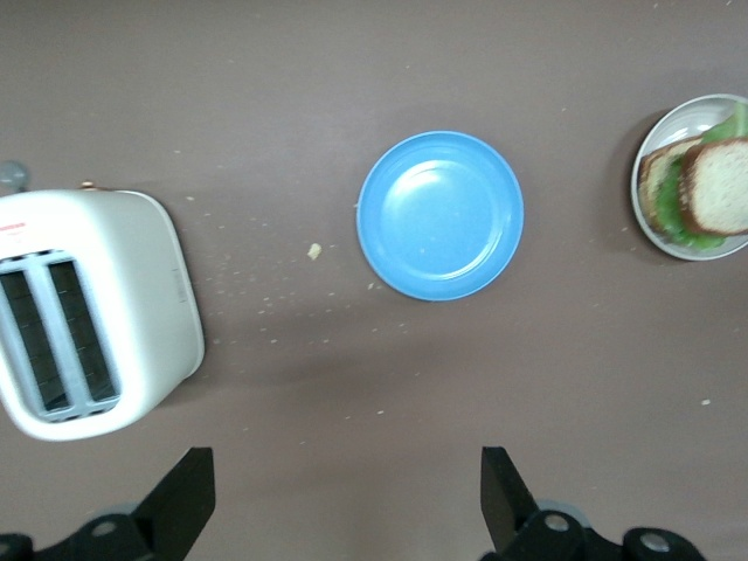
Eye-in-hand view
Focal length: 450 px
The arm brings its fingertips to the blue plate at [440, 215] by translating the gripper 3.3 inches right, 4.4 inches up and 15.6 inches forward.
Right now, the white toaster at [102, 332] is 12.6 inches from the gripper tips.
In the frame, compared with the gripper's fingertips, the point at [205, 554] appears lower.
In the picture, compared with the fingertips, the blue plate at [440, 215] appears higher.
